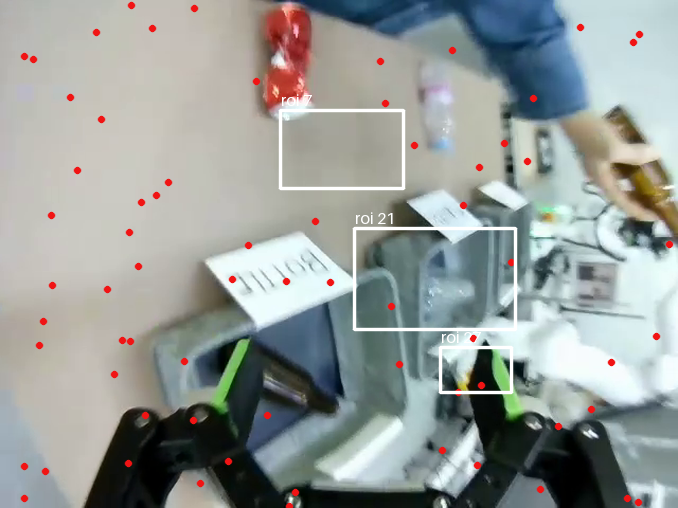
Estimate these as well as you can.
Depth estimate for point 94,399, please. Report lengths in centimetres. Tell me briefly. 29.2 cm from the camera.
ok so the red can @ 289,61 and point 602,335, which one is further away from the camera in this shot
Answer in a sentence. It's point 602,335.
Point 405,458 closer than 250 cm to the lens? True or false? true
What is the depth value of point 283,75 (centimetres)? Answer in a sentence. It's roughly 38.3 cm from the lens.
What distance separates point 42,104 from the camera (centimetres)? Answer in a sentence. It's about 23.4 cm away.
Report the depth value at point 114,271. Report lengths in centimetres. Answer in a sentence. That's 30.7 cm.
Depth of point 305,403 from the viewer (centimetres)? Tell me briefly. 43.4 cm from the camera.
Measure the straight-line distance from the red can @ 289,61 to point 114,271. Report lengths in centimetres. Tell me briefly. Somewhere around 28.0 cm.
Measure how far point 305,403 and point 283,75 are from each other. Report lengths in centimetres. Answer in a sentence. I get 37.5 cm.
